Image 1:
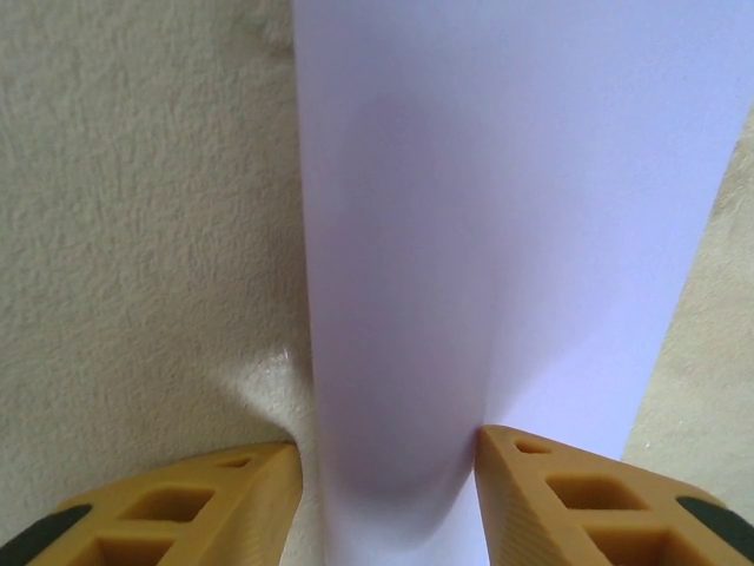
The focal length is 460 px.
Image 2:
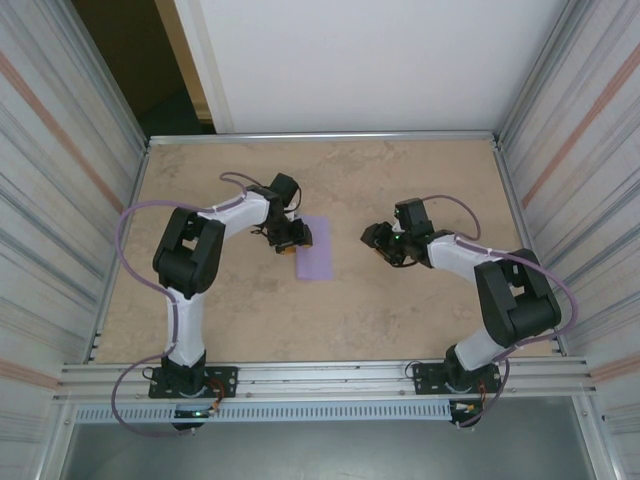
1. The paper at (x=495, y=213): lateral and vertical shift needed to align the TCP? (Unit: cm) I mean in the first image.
1.8 cm right and 5.0 cm up
